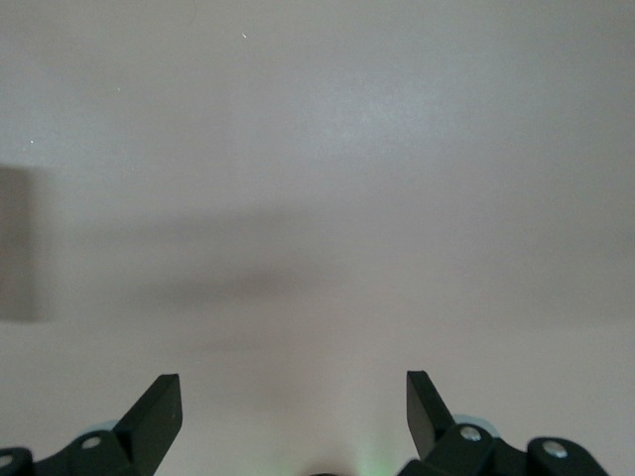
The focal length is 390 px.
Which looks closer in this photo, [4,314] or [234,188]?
[234,188]

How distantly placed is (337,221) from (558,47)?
0.406 meters

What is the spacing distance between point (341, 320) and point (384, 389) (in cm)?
14.8

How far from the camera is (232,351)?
642 millimetres

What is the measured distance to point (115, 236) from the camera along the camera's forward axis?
601 millimetres

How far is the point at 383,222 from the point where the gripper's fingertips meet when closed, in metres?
0.458

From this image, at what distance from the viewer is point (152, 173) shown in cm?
58.1

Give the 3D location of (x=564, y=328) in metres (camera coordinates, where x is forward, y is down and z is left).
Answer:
(0.639, 0.150, -0.410)

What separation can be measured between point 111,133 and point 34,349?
0.390 meters

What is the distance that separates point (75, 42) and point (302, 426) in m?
0.701

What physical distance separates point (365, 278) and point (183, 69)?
41.5 cm

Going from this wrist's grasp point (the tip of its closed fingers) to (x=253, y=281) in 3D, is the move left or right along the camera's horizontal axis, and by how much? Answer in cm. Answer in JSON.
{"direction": "left", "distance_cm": 9.6}

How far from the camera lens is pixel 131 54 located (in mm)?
546

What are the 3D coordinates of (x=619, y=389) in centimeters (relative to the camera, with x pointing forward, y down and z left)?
(66.3, 26.1, -52.2)

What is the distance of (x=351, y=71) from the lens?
0.554 meters

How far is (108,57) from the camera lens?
54.6cm

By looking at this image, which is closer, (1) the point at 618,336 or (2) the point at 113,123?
(2) the point at 113,123

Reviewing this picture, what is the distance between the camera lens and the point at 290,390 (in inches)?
25.91

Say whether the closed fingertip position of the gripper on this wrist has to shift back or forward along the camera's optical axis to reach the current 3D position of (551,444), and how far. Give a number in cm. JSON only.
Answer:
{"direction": "back", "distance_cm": 6.8}

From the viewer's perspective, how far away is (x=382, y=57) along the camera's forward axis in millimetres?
550

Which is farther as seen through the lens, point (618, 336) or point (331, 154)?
point (618, 336)

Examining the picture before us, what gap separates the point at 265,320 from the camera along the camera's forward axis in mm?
631

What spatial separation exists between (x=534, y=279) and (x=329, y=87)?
0.444 meters

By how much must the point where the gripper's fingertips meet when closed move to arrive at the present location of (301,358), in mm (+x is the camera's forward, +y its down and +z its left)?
(482, 141, 21)

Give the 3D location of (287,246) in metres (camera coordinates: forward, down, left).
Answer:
(0.606, 0.011, 0.052)
